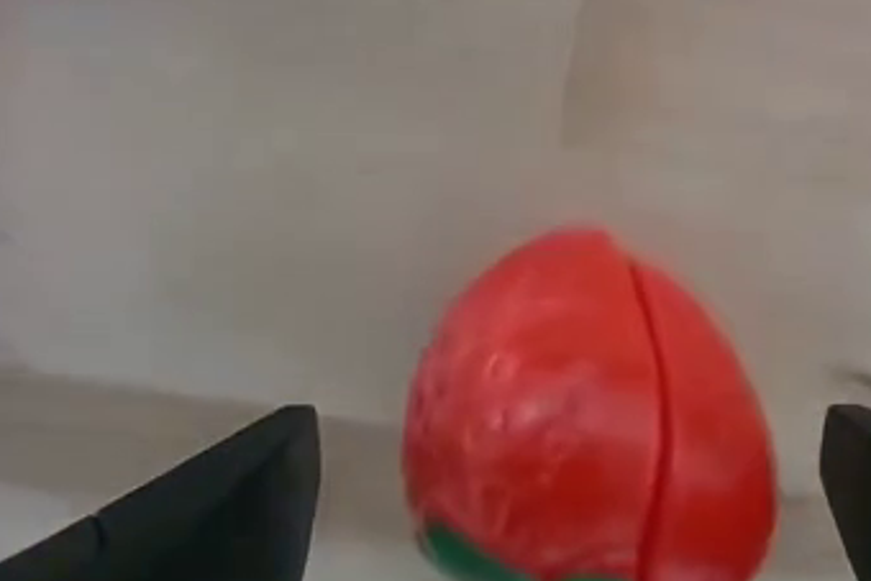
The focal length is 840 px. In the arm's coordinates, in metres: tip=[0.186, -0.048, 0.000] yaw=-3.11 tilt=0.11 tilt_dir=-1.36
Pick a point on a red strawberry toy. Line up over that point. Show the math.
Red strawberry toy: at (593, 456)
Where the gripper would land: (597, 442)
Gap right in the picture ≈ -0.003 m
Gap up in the picture ≈ 0.009 m
Picture right, in the arm's axes = (cos(yaw), sin(yaw)) = (cos(-3.11), sin(-3.11)) = (-1.000, -0.032)
Picture up, in the arm's axes = (-sin(yaw), cos(yaw)) = (0.032, -1.000)
Move = gap right · picture right + gap up · picture up = -0.003 · (-1.000, -0.032) + 0.009 · (0.032, -1.000) = (0.003, -0.009) m
Target = tip + move = (0.186, -0.048) + (0.003, -0.009) = (0.189, -0.057) m
Distance to move = √(0.003² + (-0.009)²) = 0.009 m
Lined up already (within 0.02 m)? 0.009 < 0.02, so yes
